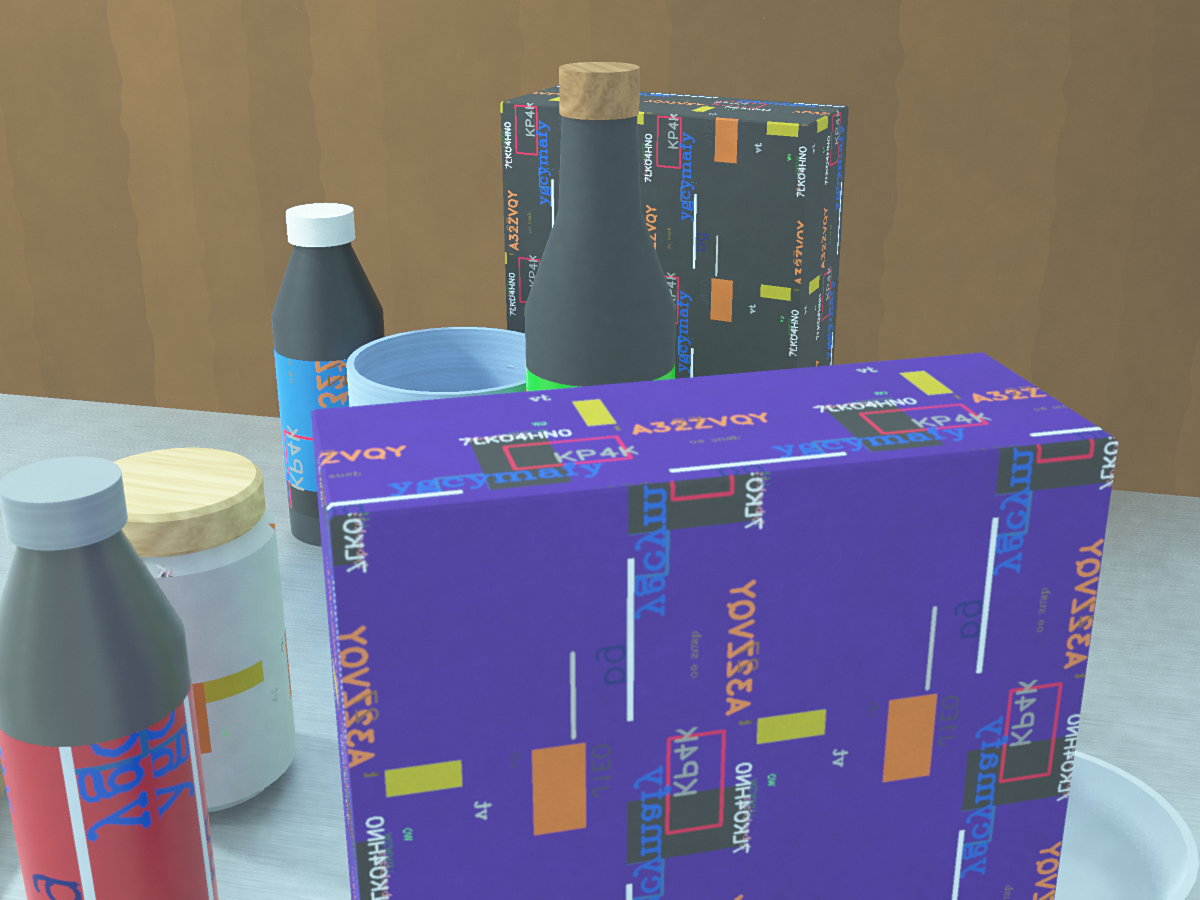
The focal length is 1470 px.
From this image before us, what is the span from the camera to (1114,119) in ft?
3.019

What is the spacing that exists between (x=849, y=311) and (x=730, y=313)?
0.363 meters

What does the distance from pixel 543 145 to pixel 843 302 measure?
383mm

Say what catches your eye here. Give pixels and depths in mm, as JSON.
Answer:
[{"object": "bottle", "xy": [95, 700], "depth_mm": 373}]

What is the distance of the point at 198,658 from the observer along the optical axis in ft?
1.563

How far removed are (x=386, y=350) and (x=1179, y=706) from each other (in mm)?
363

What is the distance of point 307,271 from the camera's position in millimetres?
657

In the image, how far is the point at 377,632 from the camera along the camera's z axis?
0.913ft

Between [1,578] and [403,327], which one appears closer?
[1,578]

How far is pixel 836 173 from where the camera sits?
2.174ft

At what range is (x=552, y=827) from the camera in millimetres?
305

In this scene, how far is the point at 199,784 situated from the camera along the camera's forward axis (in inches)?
16.14

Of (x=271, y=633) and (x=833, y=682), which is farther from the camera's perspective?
(x=271, y=633)

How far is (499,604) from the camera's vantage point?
0.927ft

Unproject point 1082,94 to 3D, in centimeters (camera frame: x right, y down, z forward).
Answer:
(30.2, -22.2, 91.9)

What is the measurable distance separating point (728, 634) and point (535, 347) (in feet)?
0.951

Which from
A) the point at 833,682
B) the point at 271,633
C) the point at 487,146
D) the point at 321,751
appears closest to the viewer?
the point at 833,682

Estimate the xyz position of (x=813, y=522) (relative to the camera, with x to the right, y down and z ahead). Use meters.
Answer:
(0.043, 0.014, 0.292)
